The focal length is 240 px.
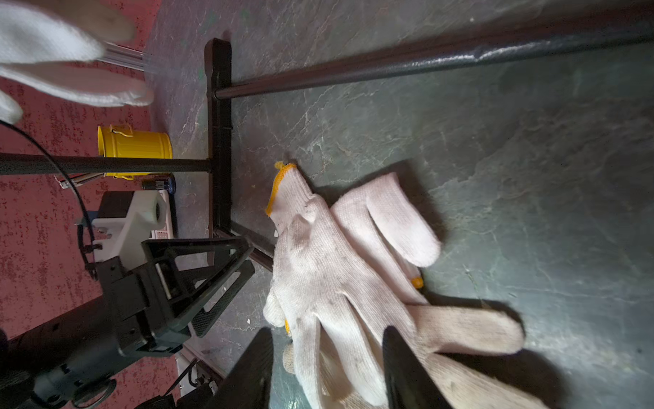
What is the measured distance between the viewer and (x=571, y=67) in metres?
0.118

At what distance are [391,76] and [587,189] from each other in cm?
12.8

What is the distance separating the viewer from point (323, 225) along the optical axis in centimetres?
19.5

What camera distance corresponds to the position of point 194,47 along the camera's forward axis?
413 mm

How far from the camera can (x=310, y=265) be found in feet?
0.634

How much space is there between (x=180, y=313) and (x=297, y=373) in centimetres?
9.2

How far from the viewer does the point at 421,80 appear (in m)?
0.164

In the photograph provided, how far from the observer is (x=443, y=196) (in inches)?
6.37

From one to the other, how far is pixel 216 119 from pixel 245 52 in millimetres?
91

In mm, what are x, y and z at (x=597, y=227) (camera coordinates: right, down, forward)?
(130, 11, 117)

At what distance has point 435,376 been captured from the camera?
0.150m

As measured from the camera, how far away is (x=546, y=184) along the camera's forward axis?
0.418ft

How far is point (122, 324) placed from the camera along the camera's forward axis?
0.157 meters

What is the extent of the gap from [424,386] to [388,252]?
10.8 centimetres

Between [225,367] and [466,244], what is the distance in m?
0.476

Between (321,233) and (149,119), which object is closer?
(321,233)

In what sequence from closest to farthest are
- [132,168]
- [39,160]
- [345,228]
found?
[345,228]
[39,160]
[132,168]

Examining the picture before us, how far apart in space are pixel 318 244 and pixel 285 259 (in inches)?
1.74

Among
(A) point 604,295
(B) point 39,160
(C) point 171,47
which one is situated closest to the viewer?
(A) point 604,295

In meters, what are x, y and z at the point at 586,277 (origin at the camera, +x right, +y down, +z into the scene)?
(0.129, 0.034, 0.121)

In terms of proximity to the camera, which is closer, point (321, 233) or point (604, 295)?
point (604, 295)

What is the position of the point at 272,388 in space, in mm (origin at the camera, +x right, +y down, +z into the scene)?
(-75, 238, 336)

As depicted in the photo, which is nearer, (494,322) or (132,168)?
(494,322)
